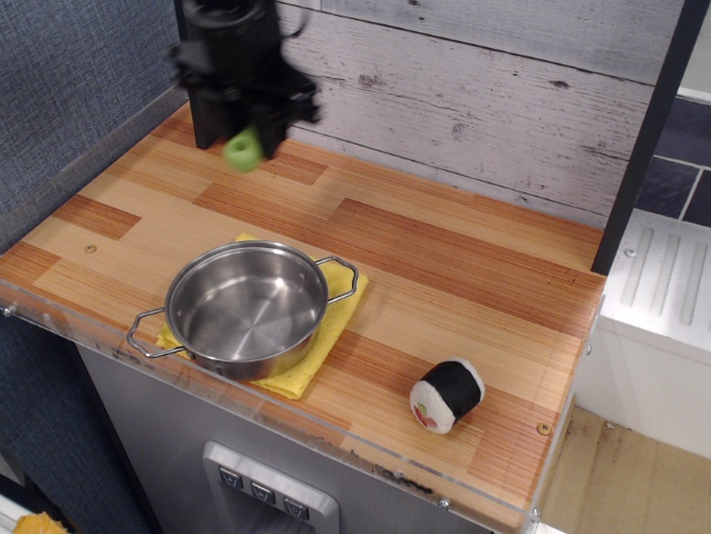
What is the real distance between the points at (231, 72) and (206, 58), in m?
0.017
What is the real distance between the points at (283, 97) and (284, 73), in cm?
1.8
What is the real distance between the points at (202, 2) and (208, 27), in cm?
1.3
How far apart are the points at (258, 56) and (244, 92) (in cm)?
2.9
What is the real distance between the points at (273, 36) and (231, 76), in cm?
3.8
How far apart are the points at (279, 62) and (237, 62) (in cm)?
3.0
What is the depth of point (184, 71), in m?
0.436
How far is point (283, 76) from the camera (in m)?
0.403
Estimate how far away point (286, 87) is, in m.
0.397
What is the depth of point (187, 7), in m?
0.371
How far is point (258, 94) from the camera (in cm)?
42.2
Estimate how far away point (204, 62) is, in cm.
41.4
